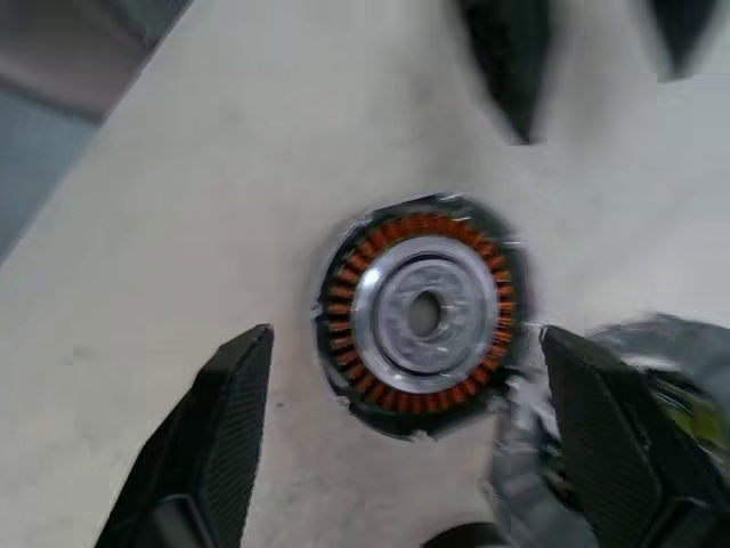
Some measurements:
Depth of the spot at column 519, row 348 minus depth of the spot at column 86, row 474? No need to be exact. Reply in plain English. 31 mm farther.
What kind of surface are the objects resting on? They are resting on a pale, off-white flat surface.
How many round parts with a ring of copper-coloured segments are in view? Just one
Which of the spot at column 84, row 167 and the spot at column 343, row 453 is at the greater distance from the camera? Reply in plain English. The spot at column 343, row 453 lies farther out.
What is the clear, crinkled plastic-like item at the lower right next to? It is next to the round motor-like part with the metal centre.
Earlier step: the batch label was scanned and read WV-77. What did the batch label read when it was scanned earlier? The batch label read WV-77.
